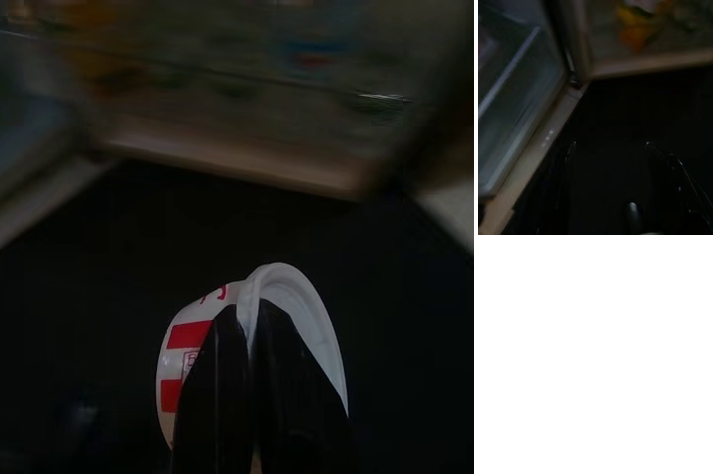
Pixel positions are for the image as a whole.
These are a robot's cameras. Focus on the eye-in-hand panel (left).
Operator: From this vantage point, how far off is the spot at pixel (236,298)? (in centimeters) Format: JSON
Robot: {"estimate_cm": 11.2}
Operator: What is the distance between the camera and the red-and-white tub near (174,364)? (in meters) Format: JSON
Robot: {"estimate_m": 0.127}
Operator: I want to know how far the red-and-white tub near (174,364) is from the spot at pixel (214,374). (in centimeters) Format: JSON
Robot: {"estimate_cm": 5.3}
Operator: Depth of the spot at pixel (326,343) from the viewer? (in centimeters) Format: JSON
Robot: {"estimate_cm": 16.4}
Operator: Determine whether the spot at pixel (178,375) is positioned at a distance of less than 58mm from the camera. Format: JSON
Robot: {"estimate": false}
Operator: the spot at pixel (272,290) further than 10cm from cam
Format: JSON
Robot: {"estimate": true}
